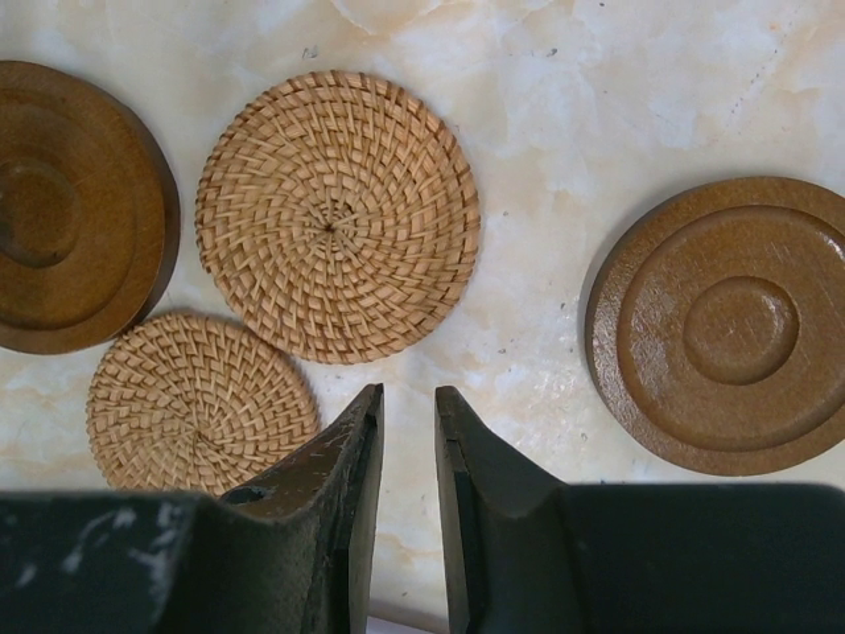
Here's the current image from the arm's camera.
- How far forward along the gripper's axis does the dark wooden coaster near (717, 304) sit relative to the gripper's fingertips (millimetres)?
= 43
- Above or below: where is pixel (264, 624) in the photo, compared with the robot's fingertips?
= below
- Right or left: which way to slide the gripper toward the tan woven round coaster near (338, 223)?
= left
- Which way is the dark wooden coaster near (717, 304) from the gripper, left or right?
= right
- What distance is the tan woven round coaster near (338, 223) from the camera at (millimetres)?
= 192
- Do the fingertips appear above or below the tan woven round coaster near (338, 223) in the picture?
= below
